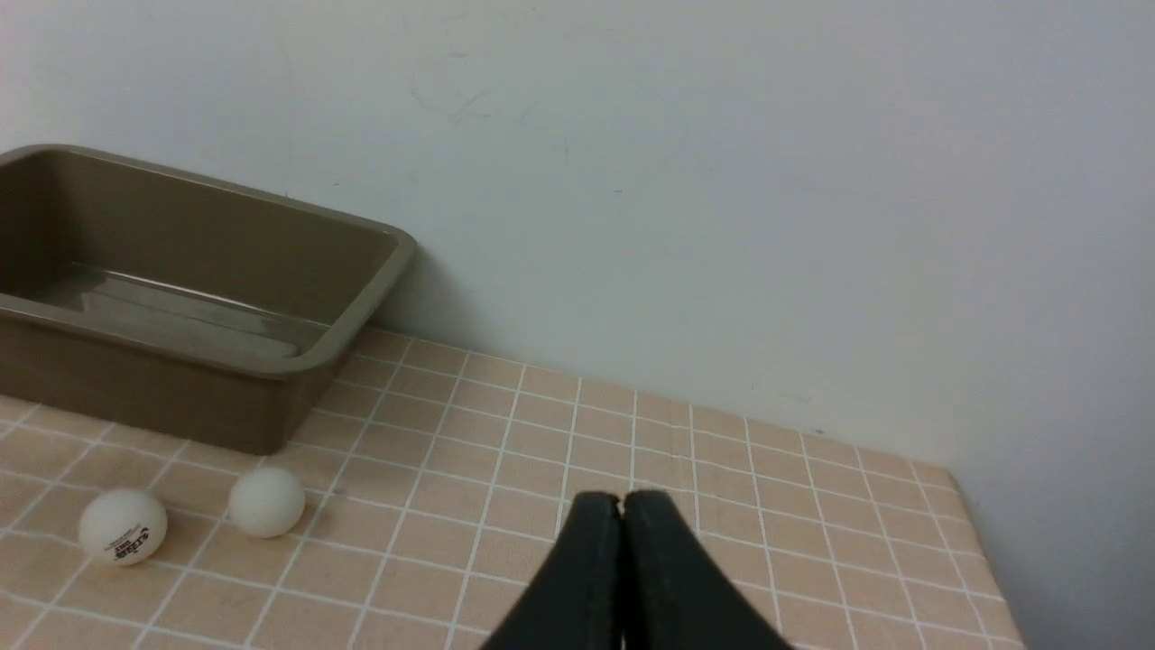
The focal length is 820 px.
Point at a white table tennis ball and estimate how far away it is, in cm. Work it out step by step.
Pixel: (122, 526)
Edge pixels: (122, 488), (122, 565)
Size in pixels = 565 - 488 = 77 px
Physical size ≈ 3.8 cm
Depth = focal length · physical size / size in pixels = 820 · 3.8 / 77 = 40.5 cm
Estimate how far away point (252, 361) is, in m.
0.46
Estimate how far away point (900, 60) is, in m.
0.54
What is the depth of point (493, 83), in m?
0.58
